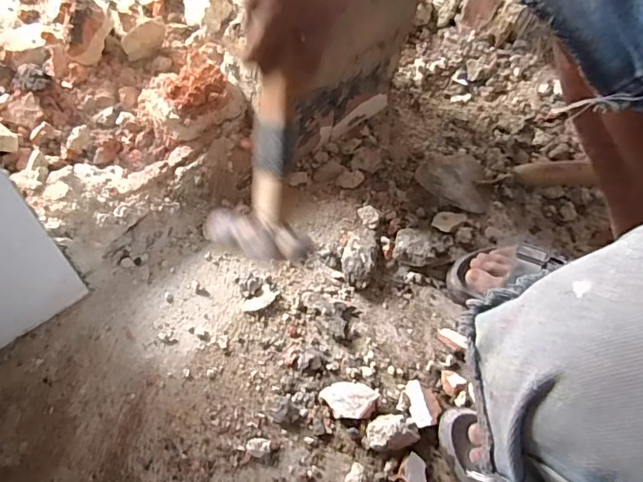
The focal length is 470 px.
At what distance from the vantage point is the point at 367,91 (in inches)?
27.63

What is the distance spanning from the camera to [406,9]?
0.629 m

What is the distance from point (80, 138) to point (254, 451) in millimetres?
460

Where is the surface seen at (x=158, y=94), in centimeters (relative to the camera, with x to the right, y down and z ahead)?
(-21.5, -19.2, 58.9)

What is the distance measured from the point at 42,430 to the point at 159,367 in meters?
0.134

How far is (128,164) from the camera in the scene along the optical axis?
0.602m

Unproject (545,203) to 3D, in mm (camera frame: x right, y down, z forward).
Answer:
(319, -56, 711)

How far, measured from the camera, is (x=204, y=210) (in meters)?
0.621

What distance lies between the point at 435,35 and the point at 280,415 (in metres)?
0.707

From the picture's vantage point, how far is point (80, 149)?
0.601 metres

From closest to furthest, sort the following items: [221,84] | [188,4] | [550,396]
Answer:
1. [550,396]
2. [221,84]
3. [188,4]

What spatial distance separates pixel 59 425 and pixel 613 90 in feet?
1.902

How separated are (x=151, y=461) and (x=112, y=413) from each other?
0.067m

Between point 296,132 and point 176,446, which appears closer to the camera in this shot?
point 176,446

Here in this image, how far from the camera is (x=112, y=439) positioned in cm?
47.7

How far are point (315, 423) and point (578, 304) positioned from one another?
0.396m

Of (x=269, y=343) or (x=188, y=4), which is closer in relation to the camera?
(x=269, y=343)

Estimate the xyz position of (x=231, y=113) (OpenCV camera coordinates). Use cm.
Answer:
(-12.4, -17.4, 61.9)

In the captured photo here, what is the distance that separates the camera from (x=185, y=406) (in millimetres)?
507

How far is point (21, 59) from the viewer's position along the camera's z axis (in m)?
0.663

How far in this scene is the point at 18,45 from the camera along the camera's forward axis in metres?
0.668

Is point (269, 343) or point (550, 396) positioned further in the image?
point (269, 343)

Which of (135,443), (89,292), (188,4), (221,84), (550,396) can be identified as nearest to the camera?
(550,396)
